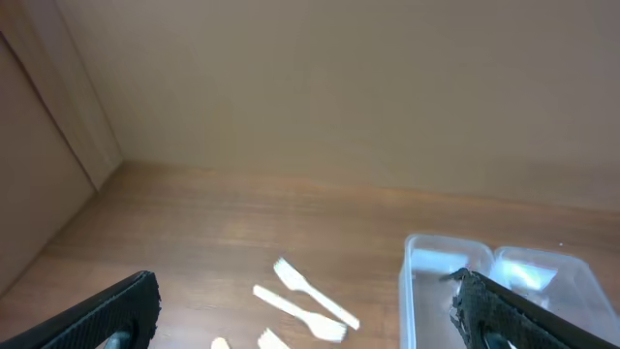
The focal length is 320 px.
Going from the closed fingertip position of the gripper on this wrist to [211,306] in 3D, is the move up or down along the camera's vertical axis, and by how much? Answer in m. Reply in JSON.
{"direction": "down", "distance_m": 0.182}

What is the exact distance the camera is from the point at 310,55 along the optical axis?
532 mm

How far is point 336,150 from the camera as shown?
66.7 cm

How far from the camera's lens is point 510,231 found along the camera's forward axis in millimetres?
628

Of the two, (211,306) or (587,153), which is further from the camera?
(587,153)

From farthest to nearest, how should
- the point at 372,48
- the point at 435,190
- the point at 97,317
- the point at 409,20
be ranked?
the point at 435,190 → the point at 372,48 → the point at 409,20 → the point at 97,317

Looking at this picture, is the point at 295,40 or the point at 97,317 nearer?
the point at 97,317

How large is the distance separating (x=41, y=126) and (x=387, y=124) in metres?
0.636

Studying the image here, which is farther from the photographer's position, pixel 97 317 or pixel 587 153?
pixel 587 153

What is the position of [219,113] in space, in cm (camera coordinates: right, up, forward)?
(-18.9, 12.6, 64.5)

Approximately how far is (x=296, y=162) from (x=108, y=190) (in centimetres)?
43.4

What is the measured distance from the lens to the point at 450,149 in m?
0.623

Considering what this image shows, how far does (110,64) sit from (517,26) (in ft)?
2.313

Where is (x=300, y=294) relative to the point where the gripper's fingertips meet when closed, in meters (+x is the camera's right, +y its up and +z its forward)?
(-0.017, -0.167, 0.436)

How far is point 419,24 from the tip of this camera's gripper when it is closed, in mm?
486

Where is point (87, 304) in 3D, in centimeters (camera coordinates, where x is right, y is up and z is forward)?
(-5.0, -2.9, 7.0)

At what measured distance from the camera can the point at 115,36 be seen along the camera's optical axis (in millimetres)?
560

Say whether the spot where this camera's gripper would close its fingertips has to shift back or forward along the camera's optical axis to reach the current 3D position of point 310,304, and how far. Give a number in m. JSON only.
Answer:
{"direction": "forward", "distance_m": 0.422}

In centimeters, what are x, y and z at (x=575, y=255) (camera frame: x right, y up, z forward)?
(50.1, -15.1, 58.9)

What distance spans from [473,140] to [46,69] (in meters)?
0.794

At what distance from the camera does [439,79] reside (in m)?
0.526

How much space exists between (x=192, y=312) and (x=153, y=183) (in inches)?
13.55

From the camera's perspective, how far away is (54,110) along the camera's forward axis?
1.912 feet

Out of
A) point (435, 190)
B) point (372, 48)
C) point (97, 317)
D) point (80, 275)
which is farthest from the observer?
point (435, 190)

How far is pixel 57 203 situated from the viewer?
61.5 centimetres

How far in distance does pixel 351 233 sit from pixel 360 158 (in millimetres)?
159

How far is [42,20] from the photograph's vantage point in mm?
536
